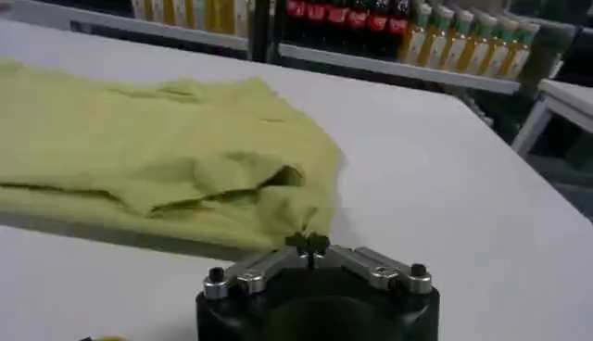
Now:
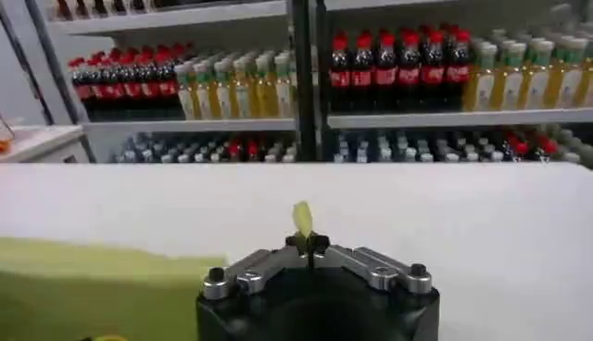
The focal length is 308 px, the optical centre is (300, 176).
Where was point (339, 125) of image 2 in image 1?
[289, 54]
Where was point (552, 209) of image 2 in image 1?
[427, 116]
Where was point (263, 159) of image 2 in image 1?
hidden
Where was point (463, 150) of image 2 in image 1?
hidden
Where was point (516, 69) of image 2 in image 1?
[443, 33]
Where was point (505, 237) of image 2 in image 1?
[390, 123]
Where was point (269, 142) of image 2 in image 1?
hidden
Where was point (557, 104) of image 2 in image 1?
[466, 70]
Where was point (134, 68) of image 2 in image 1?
out of view
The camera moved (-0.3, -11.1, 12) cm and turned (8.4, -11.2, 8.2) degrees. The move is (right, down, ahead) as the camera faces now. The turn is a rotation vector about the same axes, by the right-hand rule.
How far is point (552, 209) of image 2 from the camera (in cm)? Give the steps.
Same point in image 1: (427, 116)
Lens distortion: small
With the camera's turn undone = (427, 116) rotated by (-8.4, 11.2, -8.2) degrees = (493, 135)
Parallax in y = 135 - 209 = -74 px
Pixels from centre = 135 - 176 = -41 px
Depth = (focal length · move down - pixels from centre · move ahead) / parallax = (308 · (-11.1) - (-41) · 12) / (-74) = (-3418.8 - (-492)) / (-74) = -2926.8 / (-74) = 39.6 cm
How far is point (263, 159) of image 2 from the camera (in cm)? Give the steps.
Same point in image 1: hidden, so can't triangulate
Depth ≈ 117.5 cm
